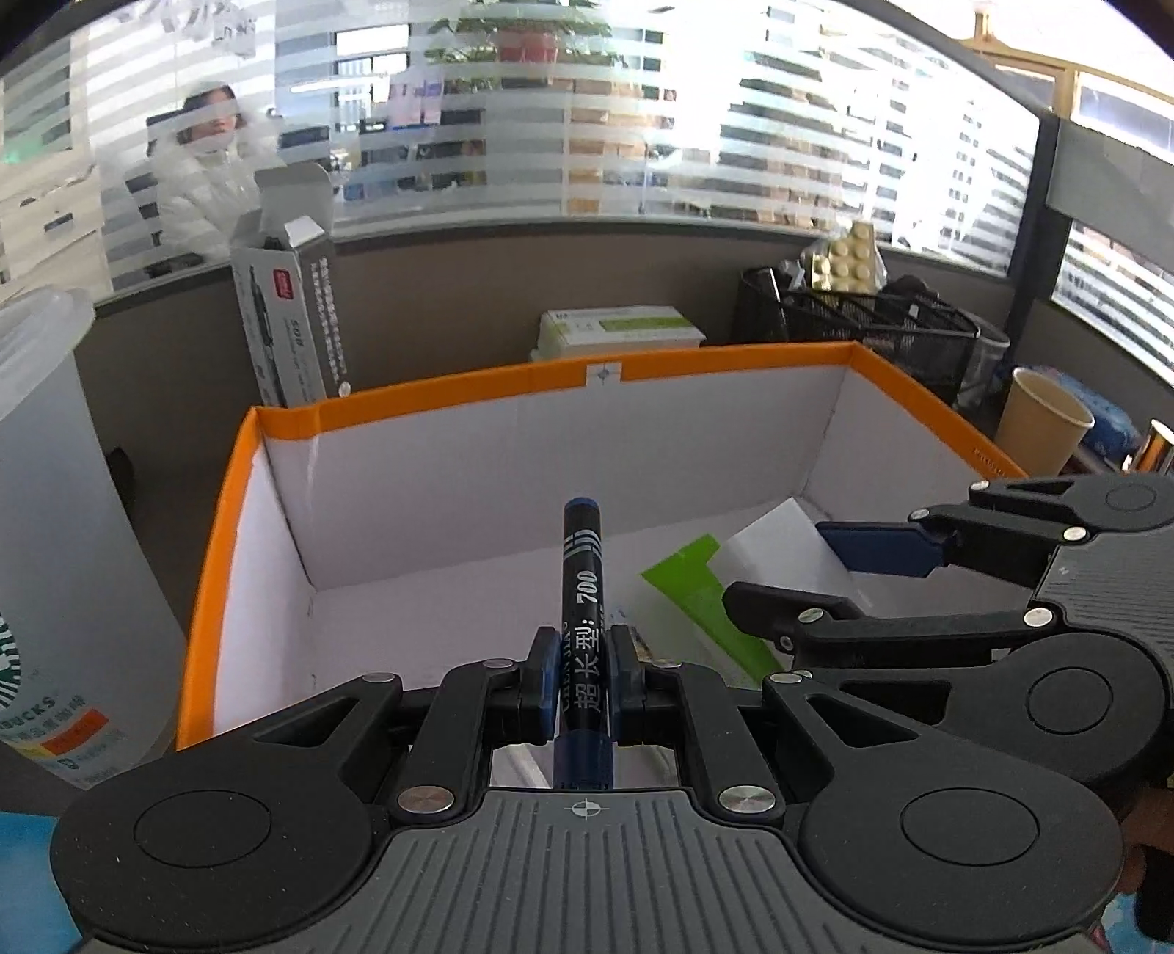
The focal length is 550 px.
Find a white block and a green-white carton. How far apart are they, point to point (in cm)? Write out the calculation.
White block: at (778, 544), depth: about 18.5 cm
Green-white carton: at (621, 331), depth: about 32.8 cm
Gap across the image: about 13.0 cm
Depth gap = 32.8 - 18.5 = 14.3 cm
Straight-line distance = sqrt(gap across the image^2 + depth gap^2) = sqrt(13.0^2 + 14.3^2) = 19.3 cm
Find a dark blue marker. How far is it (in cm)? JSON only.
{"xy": [582, 588], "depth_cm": 14.4}
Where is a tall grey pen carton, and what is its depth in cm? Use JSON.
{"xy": [290, 323], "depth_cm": 23.8}
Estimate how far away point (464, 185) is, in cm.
28.2
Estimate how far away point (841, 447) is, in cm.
28.2
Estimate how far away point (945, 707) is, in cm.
8.3
